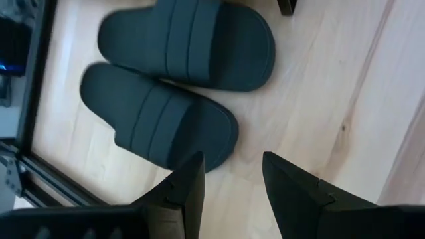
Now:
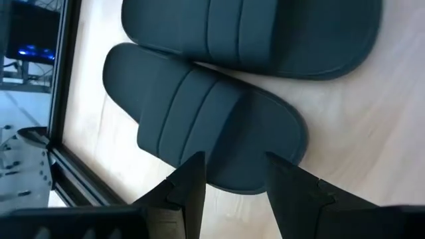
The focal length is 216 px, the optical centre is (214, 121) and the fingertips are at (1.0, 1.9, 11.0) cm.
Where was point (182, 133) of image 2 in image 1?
[149, 132]
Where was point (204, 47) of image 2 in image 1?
[164, 67]
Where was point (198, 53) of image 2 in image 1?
[159, 71]
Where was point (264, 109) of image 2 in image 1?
[208, 113]
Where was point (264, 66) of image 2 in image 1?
[207, 81]
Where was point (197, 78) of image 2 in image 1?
[160, 90]
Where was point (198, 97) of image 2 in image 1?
[160, 105]
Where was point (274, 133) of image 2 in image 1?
[216, 129]
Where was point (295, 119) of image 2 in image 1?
[230, 119]
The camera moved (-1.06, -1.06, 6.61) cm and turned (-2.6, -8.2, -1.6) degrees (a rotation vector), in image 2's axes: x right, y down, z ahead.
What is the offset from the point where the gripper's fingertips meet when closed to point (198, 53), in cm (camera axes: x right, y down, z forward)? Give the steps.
In image 1: (159, 71)
Lens distortion: small
With the camera's turn undone = (159, 71) rotated by (2.6, 8.2, 1.6) degrees = (192, 61)
Shift in y = 61 - 53 = 8 px, too small to triangulate
Estimated depth ≈ 15.9 cm
Right of the camera = (x - centre x) · depth / focal length = (198 - 214) · 15.9 / 216 = -1.2 cm
Down from the camera = (y - centre y) · depth / focal length = (53 - 121) · 15.9 / 216 = -5.0 cm
Offset = (right, down, depth) - fingertips = (-1.2, -5.0, 15.9) - (1.0, 1.9, 11.0) = (-2.2, -6.9, 4.9) cm
Between the fingers? no
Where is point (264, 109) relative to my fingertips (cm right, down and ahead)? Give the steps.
In image 1: (208, 113)
Lens distortion: small
With the camera's turn undone = (208, 113) rotated by (2.6, 8.2, 1.6) degrees = (239, 103)
Shift in x = 239 - 264 = -25 px
Pixels from centre = 239 - 214 = 25 px
Depth = (focal length · move right - pixels from centre · move ahead) / shift = (216 · (-1.06) - 25 · 6.61) / (-25) = (-228.96 - 165.25) / (-25) = -394.21 / (-25) = 15.8 cm
Right of the camera = (x - centre x) · depth / focal length = (264 - 214) · 15.8 / 216 = 3.7 cm
Down from the camera = (y - centre y) · depth / focal length = (109 - 121) · 15.8 / 216 = -0.9 cm
Offset = (right, down, depth) - fingertips = (3.7, -0.9, 15.8) - (1.0, 1.9, 11.0) = (2.7, -2.8, 4.8) cm
Between the fingers? no
